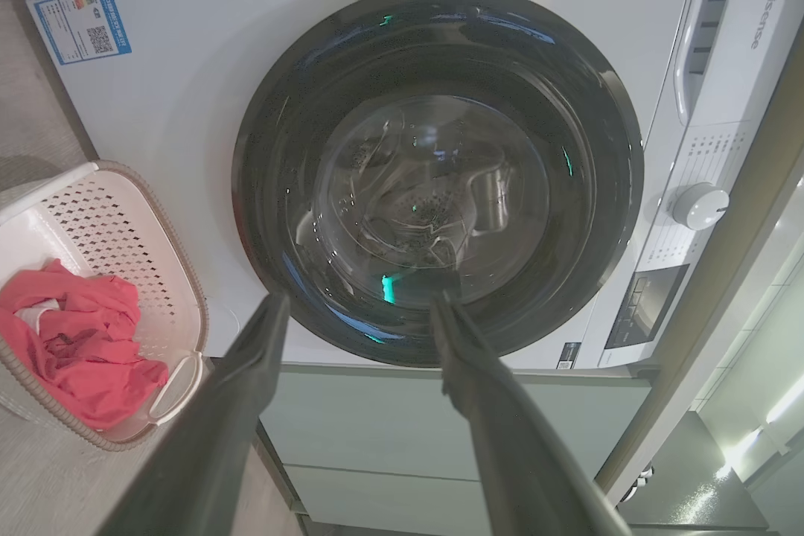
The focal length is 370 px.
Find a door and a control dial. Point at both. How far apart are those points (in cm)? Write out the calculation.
Door: at (281, 150), depth: about 42.2 cm
Control dial: at (700, 205), depth: about 41.6 cm
Difference across the image: about 49.3 cm
Depth difference = 42.2 - 41.6 = 0.6 cm
Straight-line distance = sqrt(difference across the image^2 + depth difference^2) = sqrt(49.3^2 + 0.6^2) = 49.3 cm
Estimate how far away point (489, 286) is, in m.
0.534
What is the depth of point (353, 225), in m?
0.522
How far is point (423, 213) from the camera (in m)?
0.501
